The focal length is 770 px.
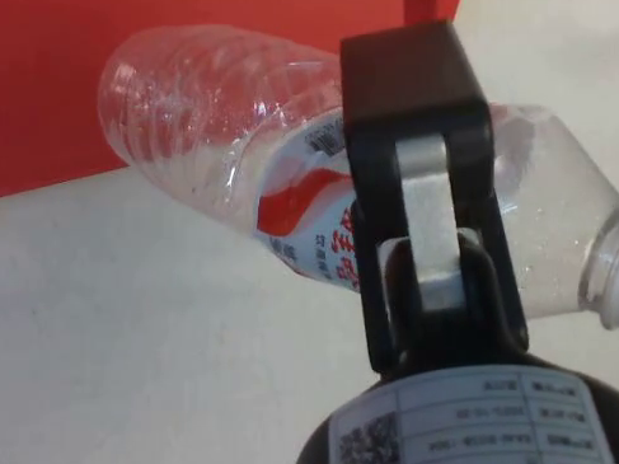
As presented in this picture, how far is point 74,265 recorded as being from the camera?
1.684 ft

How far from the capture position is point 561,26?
52.1 cm

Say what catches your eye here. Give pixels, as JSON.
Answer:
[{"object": "rounded black housing", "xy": [481, 453]}]

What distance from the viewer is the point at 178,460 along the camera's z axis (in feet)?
2.083

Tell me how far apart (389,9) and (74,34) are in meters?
0.186

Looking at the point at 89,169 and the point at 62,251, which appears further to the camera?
the point at 62,251

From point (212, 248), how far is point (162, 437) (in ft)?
0.589

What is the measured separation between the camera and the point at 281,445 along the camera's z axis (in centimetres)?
66.0

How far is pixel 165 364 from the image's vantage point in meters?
0.578

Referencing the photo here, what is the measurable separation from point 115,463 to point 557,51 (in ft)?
1.487

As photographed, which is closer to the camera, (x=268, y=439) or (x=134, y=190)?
(x=134, y=190)

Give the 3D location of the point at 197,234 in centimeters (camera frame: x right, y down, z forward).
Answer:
(-7.6, 0.2, 52.8)

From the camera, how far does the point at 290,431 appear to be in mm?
655

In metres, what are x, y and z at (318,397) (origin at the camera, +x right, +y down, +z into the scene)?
(0.007, 0.139, 0.643)

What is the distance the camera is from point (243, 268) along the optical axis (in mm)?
553

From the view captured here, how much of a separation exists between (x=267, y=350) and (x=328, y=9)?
265mm

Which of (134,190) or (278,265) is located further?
(278,265)

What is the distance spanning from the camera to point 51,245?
50.1 cm
